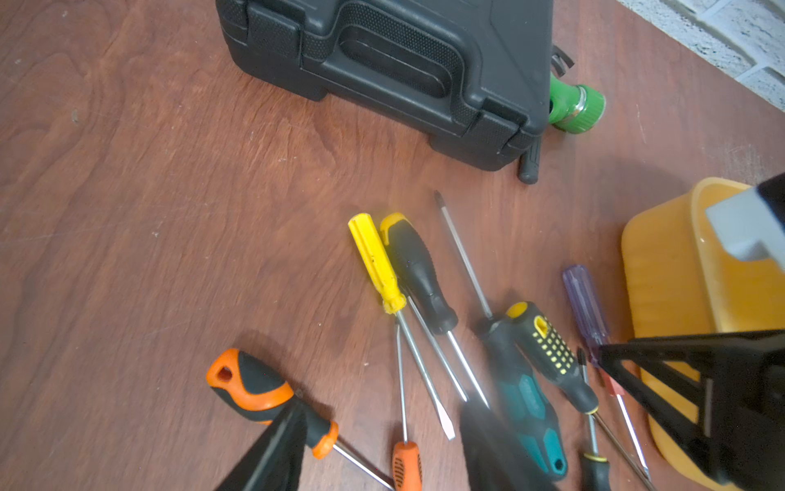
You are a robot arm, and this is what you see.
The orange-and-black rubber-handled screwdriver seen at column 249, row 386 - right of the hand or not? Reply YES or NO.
NO

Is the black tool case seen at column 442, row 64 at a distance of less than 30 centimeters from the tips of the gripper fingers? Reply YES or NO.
YES

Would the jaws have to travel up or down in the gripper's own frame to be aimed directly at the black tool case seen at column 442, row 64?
up

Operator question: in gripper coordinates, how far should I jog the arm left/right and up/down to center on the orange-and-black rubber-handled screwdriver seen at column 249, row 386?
left by 7.4 centimeters and down by 3.9 centimeters

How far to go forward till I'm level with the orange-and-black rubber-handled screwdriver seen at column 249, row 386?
3.9 centimeters

